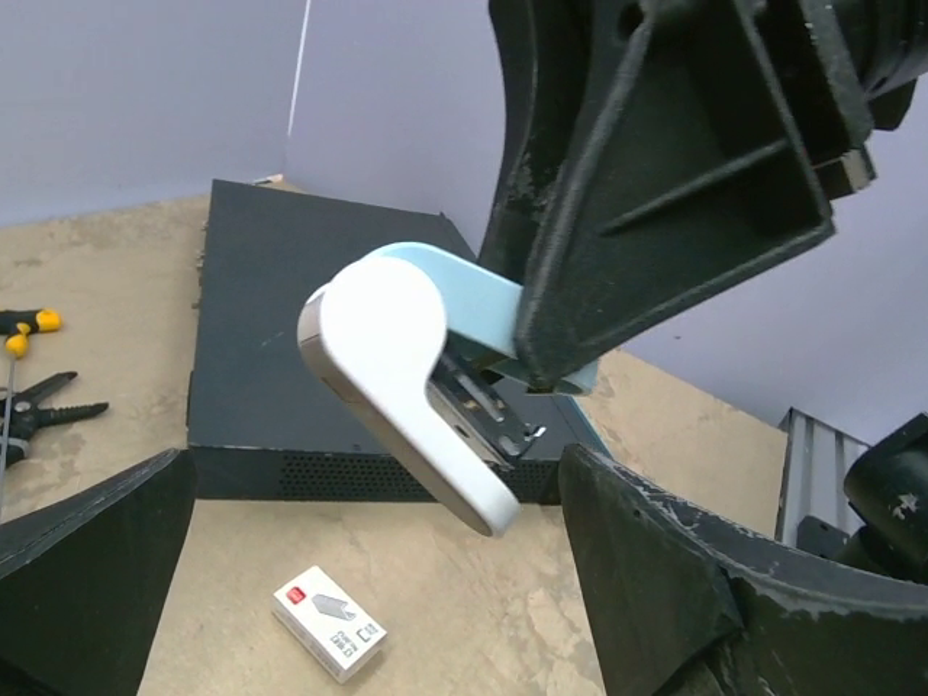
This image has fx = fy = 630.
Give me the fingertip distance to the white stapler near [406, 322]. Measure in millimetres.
Looks like 42 mm.

